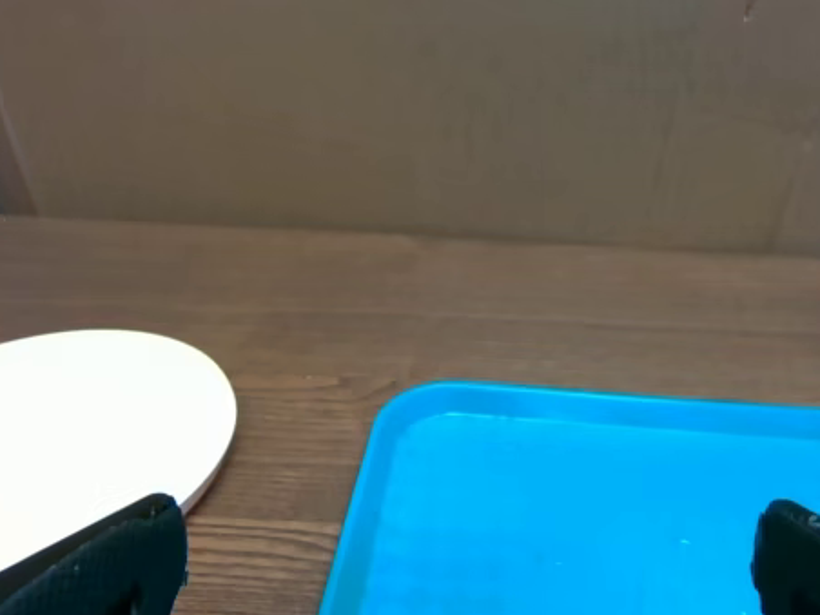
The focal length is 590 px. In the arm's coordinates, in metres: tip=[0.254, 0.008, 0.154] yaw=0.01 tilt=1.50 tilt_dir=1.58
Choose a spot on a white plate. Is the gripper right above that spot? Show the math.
White plate: at (62, 423)
Going straight down, the gripper lands: below the picture
Gap right in the picture ~ -0.226 m
Gap up in the picture ~ 0.193 m
Picture right, in the arm's axes = (cos(yaw), sin(yaw)) = (cos(0.01), sin(0.01)) = (1.000, 0.010)
Picture up, in the arm's axes = (-sin(yaw), cos(yaw)) = (-0.010, 1.000)
Move = gap right * picture right + gap up * picture up = -0.226 * (1.000, 0.010) + 0.193 * (-0.010, 1.000) = (-0.228, 0.191) m
Goal = tip + move = (0.254, 0.008) + (-0.228, 0.191) = (0.026, 0.199) m
Distance to move = sqrt((-0.228)**2 + 0.191**2) = 0.297 m
Lined up (within 0.02 m)? 0.297 >= 0.02, so no
